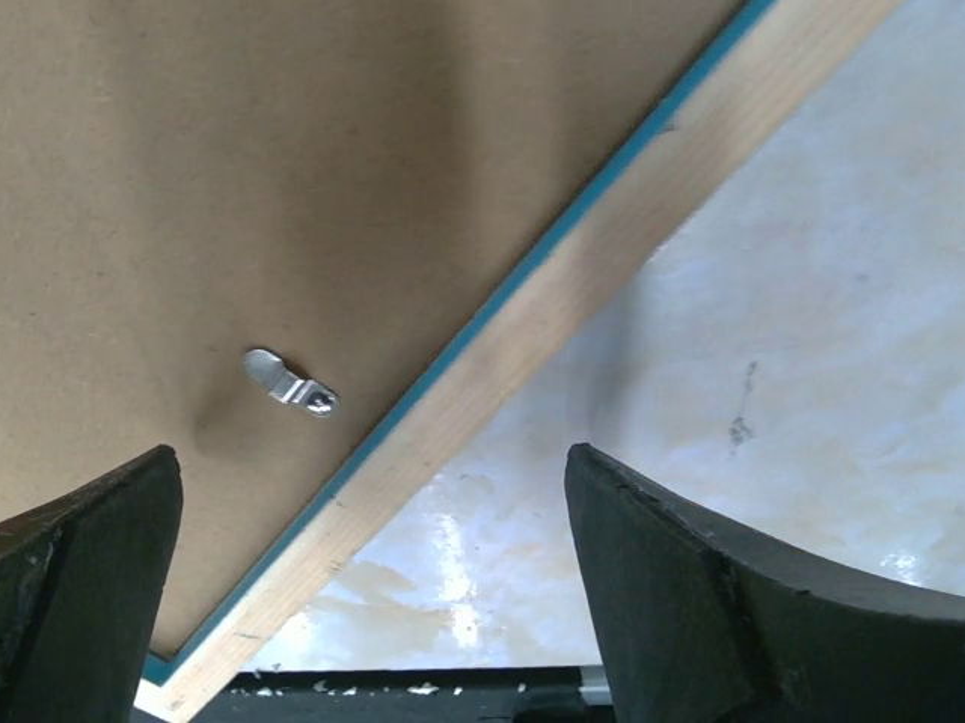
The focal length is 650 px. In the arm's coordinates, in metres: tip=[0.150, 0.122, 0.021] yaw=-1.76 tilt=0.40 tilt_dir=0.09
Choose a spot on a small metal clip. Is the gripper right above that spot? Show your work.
Small metal clip: at (294, 390)
Where the gripper would land: (374, 454)
Gap right in the image ≈ -0.020 m
Gap up in the image ≈ 0.010 m
Image right, in the arm's axes = (cos(yaw), sin(yaw)) = (cos(-1.76), sin(-1.76)) = (-0.188, -0.982)
Image up, in the arm's axes = (-sin(yaw), cos(yaw)) = (0.982, -0.188)
Move = gap right × image right + gap up × image up = -0.020 × (-0.188, -0.982) + 0.010 × (0.982, -0.188) = (0.014, 0.018) m
New position = tip + move = (0.150, 0.122) + (0.014, 0.018) = (0.164, 0.140) m
Length of the move = √(0.014² + 0.018²) = 0.023 m
Lined up (within 0.02 m)? 0.023 ≥ 0.02, so no
